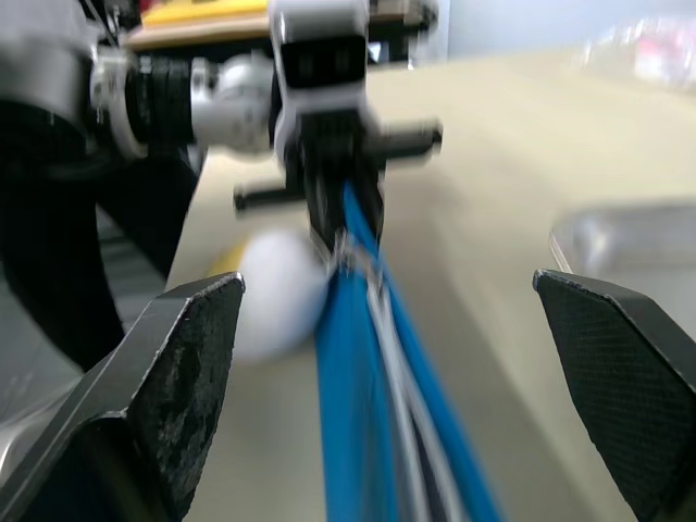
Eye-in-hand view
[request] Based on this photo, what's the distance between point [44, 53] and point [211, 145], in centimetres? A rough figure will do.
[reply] Approx. 11 cm.
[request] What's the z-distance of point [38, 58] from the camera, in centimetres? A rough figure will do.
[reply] Approx. 27 cm.
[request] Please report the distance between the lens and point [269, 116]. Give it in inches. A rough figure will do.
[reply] Approx. 12 in.
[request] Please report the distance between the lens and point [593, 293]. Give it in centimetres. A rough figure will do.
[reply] Approx. 8 cm.
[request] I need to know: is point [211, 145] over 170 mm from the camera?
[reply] Yes.
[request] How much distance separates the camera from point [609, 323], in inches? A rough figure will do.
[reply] Approx. 3 in.
